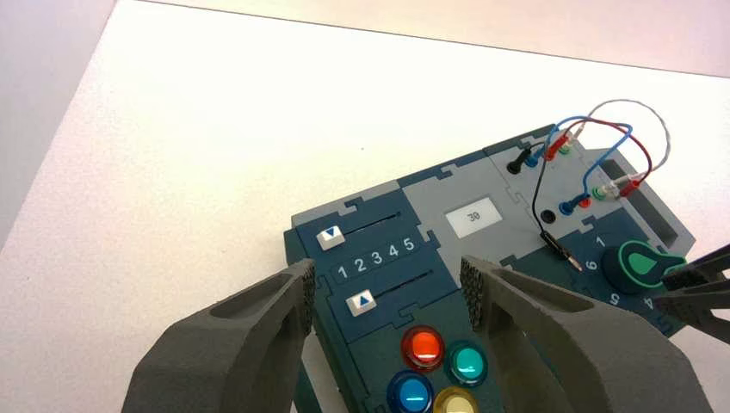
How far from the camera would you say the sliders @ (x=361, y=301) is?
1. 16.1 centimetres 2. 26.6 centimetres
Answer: 2
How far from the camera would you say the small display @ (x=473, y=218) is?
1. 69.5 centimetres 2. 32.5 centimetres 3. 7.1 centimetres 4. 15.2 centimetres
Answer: 2
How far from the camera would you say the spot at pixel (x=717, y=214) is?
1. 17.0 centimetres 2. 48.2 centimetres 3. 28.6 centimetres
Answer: 2
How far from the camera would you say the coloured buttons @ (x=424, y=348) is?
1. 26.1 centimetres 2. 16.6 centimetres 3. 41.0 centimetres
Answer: 1
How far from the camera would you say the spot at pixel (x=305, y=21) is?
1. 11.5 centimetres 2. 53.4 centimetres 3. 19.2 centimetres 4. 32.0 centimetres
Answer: 2
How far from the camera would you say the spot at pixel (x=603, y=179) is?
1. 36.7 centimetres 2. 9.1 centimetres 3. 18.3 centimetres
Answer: 1
